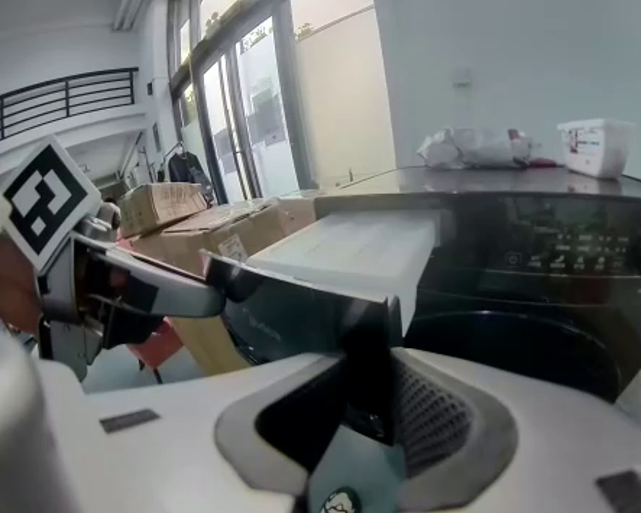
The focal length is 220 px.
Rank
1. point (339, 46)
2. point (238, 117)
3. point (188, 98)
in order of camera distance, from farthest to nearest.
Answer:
point (188, 98), point (238, 117), point (339, 46)

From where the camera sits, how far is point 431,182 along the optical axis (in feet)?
0.917

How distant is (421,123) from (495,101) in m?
0.369

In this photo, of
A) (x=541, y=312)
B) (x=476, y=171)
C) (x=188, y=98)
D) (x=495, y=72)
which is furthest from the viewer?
(x=188, y=98)

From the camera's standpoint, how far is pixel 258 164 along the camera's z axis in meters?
2.212

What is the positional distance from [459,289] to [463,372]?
215 millimetres

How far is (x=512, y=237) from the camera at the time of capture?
0.179 metres

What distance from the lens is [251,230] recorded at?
672 millimetres

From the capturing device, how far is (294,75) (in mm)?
1515

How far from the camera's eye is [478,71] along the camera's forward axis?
23.95 inches

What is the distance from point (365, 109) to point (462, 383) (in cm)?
161.6

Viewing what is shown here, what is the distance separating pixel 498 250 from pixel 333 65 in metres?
1.758

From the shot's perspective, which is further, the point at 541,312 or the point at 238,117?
the point at 238,117

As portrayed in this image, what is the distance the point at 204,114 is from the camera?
245.9cm

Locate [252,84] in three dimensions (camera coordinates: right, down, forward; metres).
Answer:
(-0.749, -1.668, 1.816)

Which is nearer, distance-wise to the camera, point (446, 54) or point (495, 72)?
point (495, 72)

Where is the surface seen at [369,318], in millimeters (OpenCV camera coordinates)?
(22, 29, 99)

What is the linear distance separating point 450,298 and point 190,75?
385.4cm

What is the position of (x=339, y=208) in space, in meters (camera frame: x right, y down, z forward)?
(0.027, -0.072, 0.324)

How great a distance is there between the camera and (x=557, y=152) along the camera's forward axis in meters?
0.533

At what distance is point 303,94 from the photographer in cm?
153.5

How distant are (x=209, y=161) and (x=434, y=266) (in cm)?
313.0
